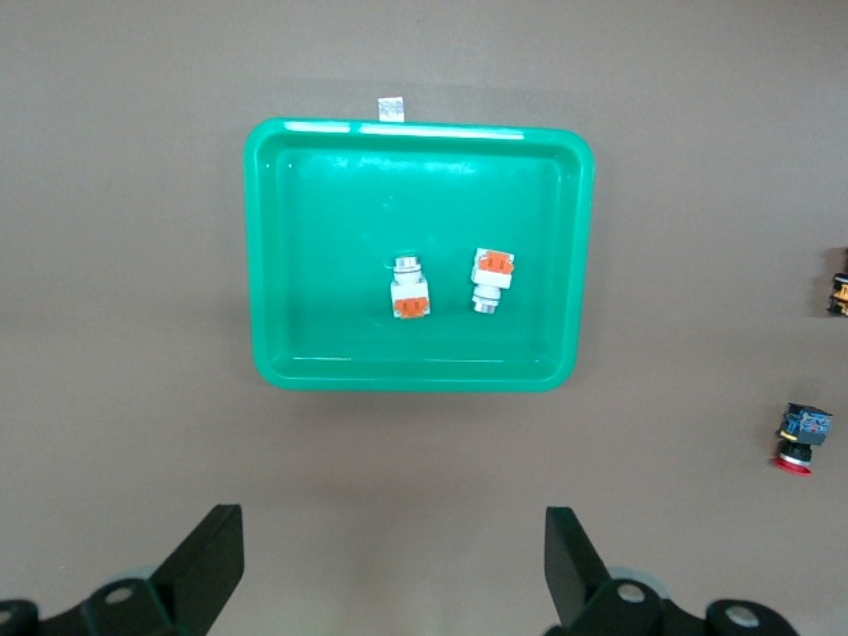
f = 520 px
What tool-frame translation puts the tip on the green tray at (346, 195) in centimeters?
7.2 left, 16.0 up and 36.6 forward

